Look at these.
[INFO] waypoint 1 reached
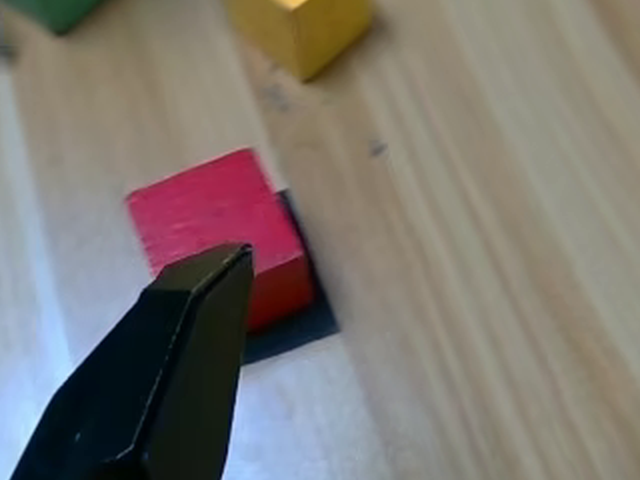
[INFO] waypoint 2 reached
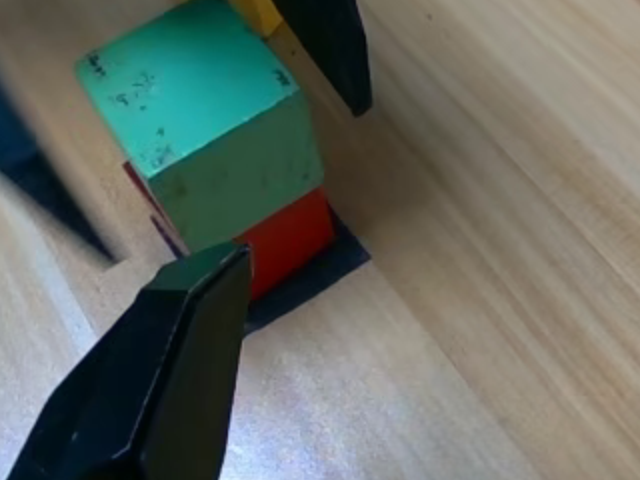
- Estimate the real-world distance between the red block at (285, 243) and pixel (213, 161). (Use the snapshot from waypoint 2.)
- About 0.050 m, straight-line.
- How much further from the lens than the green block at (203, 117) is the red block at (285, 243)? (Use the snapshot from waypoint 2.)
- By about 0.045 m.
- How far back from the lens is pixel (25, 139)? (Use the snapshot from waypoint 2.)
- I'd estimate 0.166 m.
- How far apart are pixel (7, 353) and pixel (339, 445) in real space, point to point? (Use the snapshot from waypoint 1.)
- It's about 0.108 m.
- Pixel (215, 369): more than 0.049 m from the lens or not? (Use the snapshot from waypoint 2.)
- Yes.
